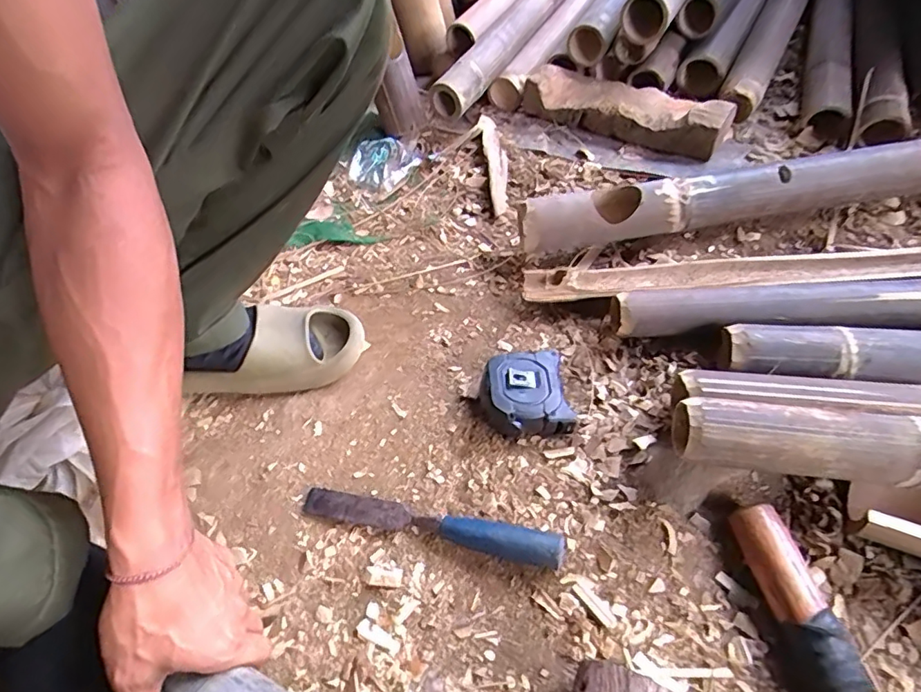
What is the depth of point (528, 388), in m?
0.49
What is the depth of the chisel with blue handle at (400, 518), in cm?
45.1
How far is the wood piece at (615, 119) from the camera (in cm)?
78.6
